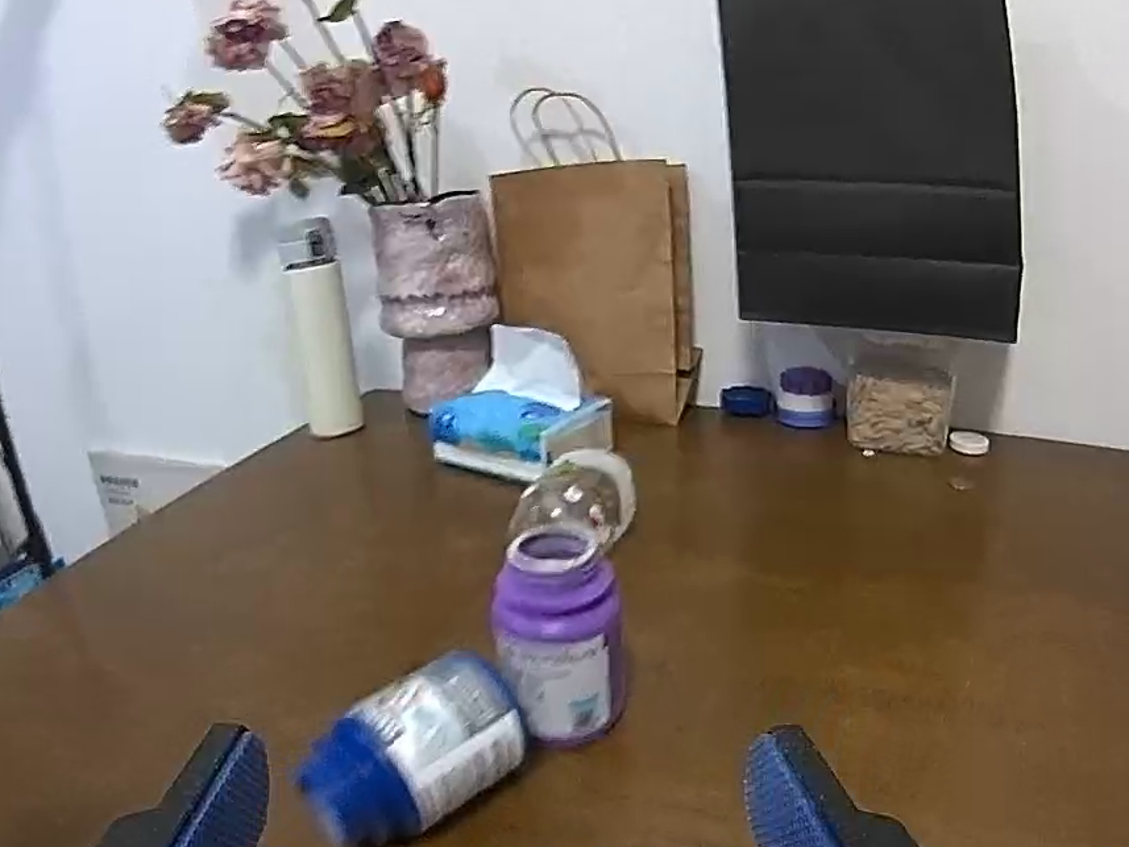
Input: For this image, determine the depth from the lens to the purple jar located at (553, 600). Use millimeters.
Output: 365 mm.
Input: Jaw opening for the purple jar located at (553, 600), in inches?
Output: 2.3 in.
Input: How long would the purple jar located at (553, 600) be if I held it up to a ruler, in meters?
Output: 0.107 m.
